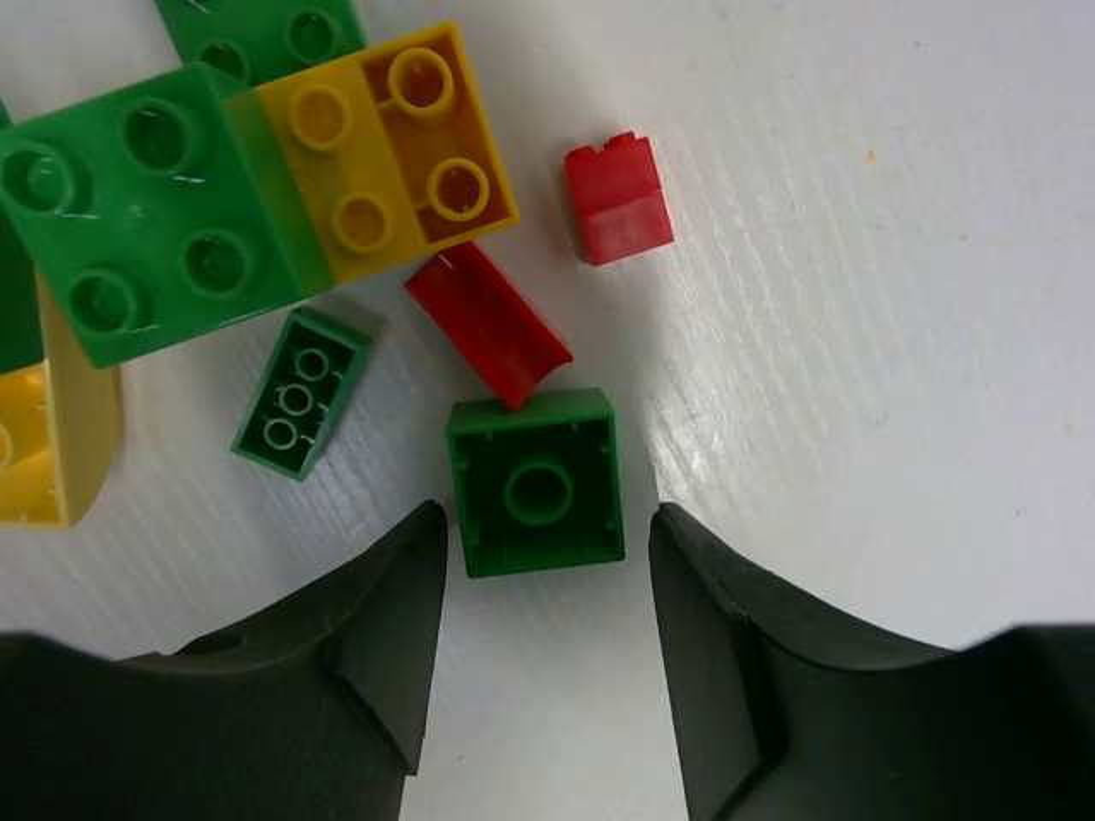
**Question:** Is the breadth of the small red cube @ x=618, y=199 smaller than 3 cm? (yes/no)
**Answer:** yes

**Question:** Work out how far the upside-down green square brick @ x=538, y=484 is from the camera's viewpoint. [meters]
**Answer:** 0.139 m

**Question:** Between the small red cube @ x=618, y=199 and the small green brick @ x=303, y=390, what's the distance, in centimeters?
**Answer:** 7.3 cm

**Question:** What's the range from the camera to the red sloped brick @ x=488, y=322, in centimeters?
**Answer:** 12.9 cm

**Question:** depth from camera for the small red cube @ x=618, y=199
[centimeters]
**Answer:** 12.1 cm

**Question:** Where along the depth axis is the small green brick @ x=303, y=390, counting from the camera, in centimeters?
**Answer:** 13.7 cm

